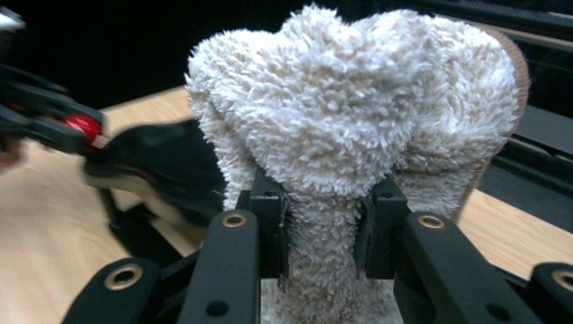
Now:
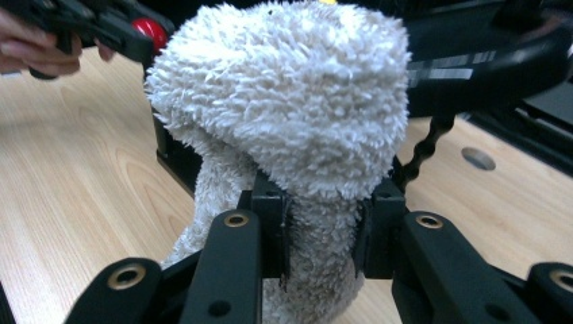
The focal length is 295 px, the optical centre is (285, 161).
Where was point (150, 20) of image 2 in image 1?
[84, 117]
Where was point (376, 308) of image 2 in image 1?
out of view
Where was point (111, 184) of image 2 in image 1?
[63, 260]
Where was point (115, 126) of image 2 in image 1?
[73, 201]
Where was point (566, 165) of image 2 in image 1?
[541, 182]
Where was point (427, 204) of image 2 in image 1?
hidden
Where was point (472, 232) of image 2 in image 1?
hidden
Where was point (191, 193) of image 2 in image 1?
hidden
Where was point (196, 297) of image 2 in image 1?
on the gripper
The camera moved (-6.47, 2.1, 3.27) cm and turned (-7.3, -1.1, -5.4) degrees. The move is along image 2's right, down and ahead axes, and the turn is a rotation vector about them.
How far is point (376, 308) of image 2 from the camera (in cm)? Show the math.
Match in image 1: out of view, so can't triangulate
Depth ≈ 25.6 cm
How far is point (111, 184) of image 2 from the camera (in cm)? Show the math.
Match in image 1: (63, 260)
Lens distortion: small
Corrected for the turn = (63, 260) rotated by (7.3, 1.1, 5.4) degrees = (72, 199)
Disparity in x = 72 - 111 = -39 px
Pixels from centre = 72 - 285 = -213 px
Depth = (focal length × move right - pixels from centre × move ahead) / disparity = (295 × (-6.47) - (-213) × 3.27) / (-39) = (-1908.65 - (-696.51)) / (-39) = -1212.14 / (-39) = 31.1 cm
